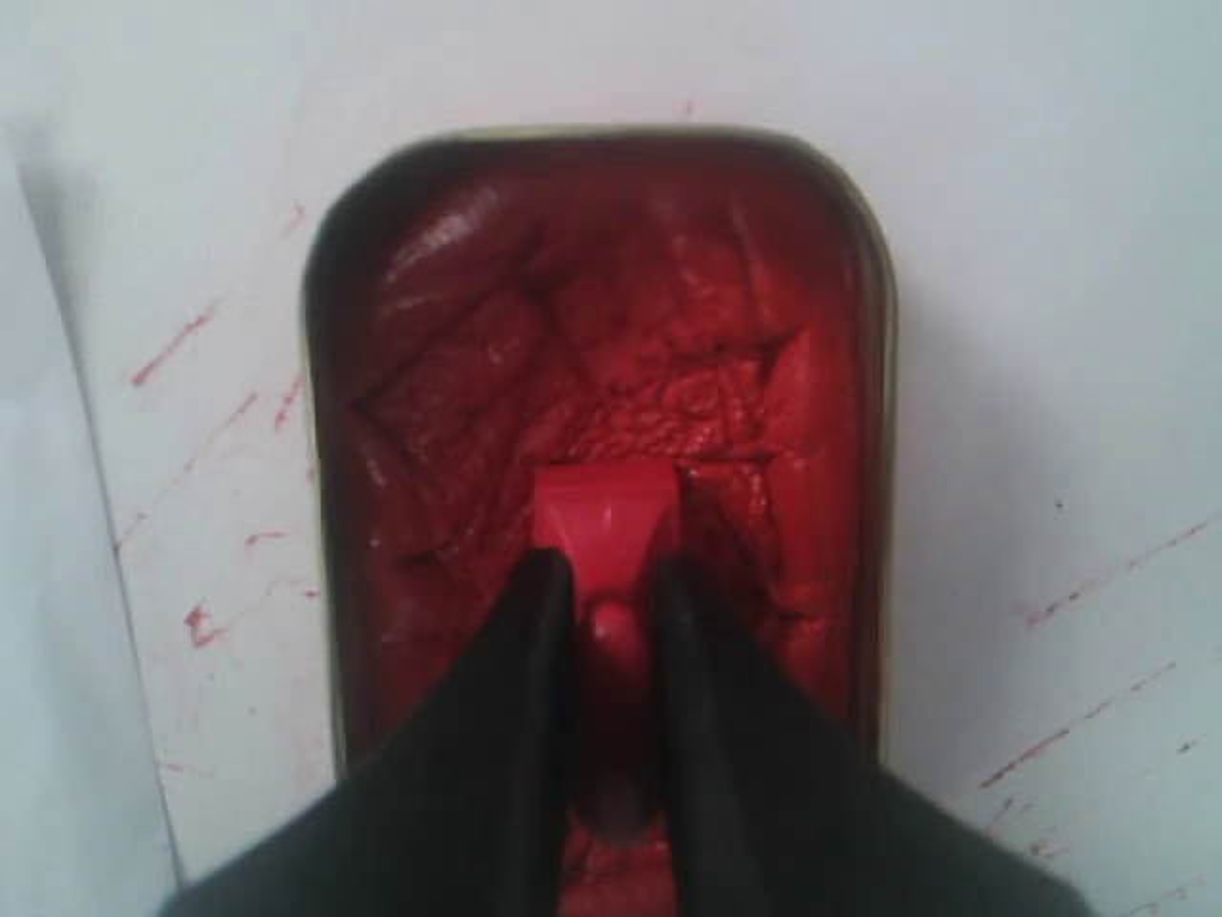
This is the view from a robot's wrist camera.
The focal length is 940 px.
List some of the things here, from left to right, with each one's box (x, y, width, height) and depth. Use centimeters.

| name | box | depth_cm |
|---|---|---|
| white paper sheet | [0, 138, 174, 779] | 16.1 |
| rectangular metal tin | [302, 126, 593, 648] | 13.0 |

